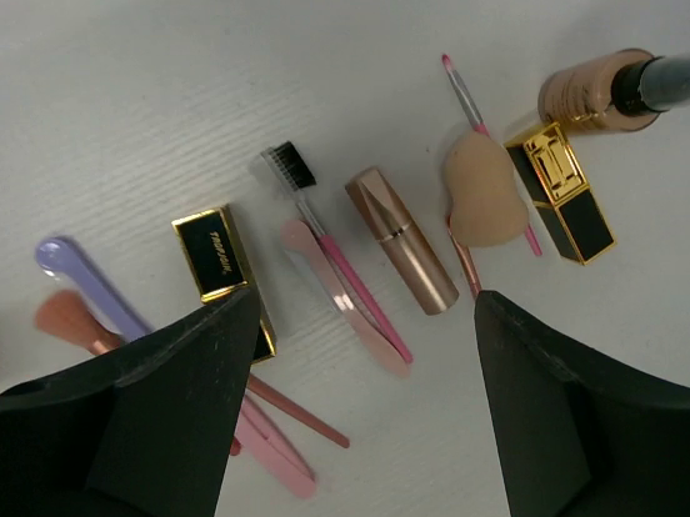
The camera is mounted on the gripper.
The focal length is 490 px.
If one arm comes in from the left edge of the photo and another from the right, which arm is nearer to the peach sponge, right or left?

right

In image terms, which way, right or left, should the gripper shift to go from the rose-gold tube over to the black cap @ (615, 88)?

right

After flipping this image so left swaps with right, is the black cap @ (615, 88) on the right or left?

left

